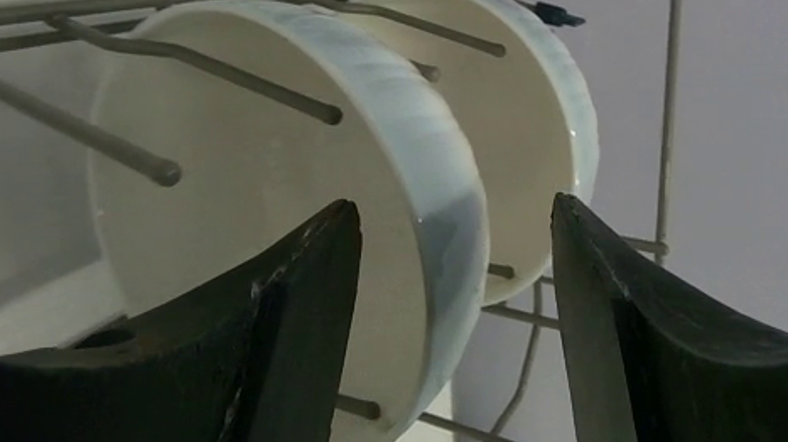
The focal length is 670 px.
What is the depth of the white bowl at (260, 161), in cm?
16.8
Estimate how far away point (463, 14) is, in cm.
22.2
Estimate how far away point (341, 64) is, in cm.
14.3
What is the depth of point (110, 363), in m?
0.06
